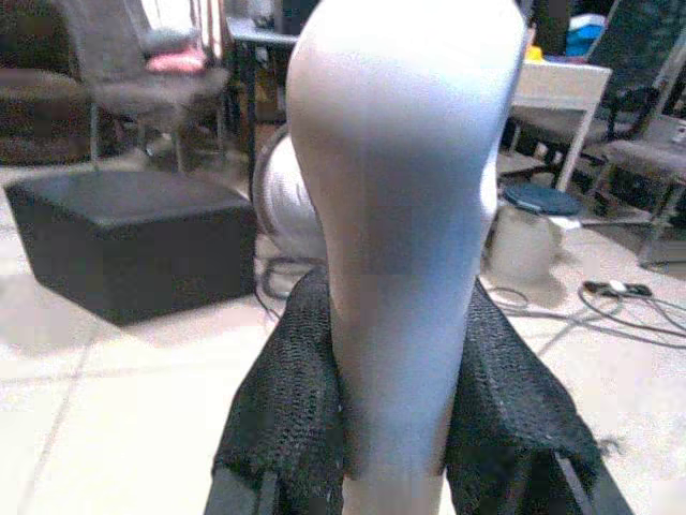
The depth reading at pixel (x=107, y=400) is 85.3 centimeters.
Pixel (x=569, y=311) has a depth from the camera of 127.0 centimeters.
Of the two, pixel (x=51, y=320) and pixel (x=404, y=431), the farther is pixel (x=51, y=320).
